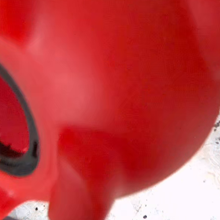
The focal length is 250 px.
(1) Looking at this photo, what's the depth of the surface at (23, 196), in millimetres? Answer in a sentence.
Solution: The z-distance from the camera to the surface at (23, 196) is 79 mm.
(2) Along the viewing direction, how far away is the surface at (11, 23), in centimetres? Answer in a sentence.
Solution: The surface at (11, 23) appears at a camera distance of 5.2 cm.
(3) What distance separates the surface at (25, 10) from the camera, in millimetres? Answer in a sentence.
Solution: The depth of the surface at (25, 10) is 53 mm.
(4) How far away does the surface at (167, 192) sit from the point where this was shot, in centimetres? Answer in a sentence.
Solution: The distance from the camera to the surface at (167, 192) is 17.1 cm.
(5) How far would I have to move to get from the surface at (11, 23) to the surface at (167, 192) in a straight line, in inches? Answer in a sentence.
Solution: The 3D distance between the surface at (11, 23) and the surface at (167, 192) comes to 5.9 in.
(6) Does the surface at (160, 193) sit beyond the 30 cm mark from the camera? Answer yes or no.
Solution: no
